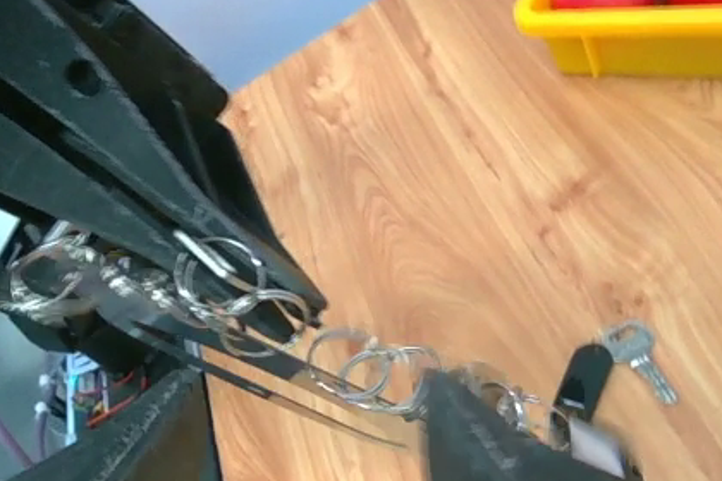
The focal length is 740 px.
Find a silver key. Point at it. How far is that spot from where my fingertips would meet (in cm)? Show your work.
Where the fingertips would meet: pixel (286, 392), depth ≈ 14.9 cm
Silver key: pixel (630, 337), depth ≈ 40.0 cm
Ahead = object depth − fingertip depth = 40.0 − 14.9 = 25.1 cm
Right of the fingertips ≈ 17.7 cm
Down from the fingertips ≈ 0.1 cm
Total distance = √(ahead² + right² + down²) = √(25.1² + 17.7² + 0.1²) = 30.7 cm
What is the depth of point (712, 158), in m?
0.431
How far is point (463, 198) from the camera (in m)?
0.511
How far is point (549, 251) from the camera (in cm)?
45.4
